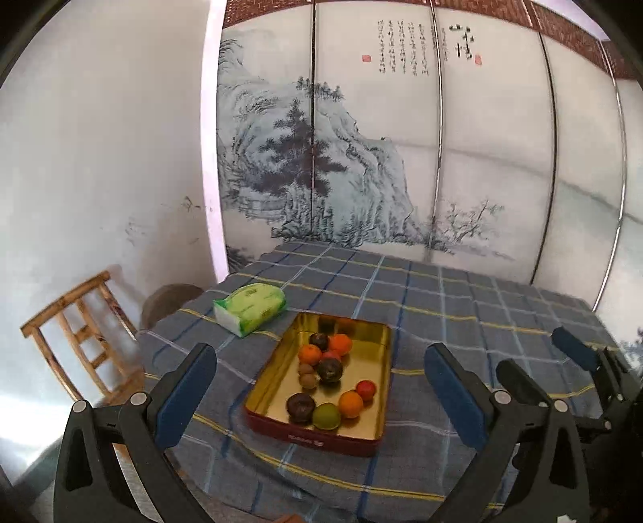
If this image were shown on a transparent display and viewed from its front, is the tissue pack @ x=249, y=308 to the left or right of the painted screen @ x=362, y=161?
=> left
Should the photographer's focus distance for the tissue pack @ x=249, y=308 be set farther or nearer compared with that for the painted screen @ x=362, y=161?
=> nearer
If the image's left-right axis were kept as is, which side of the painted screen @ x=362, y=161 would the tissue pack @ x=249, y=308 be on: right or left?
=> left
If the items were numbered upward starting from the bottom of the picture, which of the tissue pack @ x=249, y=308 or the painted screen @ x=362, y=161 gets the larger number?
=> the painted screen
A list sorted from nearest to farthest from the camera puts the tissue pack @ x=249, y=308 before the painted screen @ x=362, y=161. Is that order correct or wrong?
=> correct
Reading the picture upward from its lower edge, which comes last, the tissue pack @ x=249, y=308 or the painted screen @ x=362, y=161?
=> the painted screen
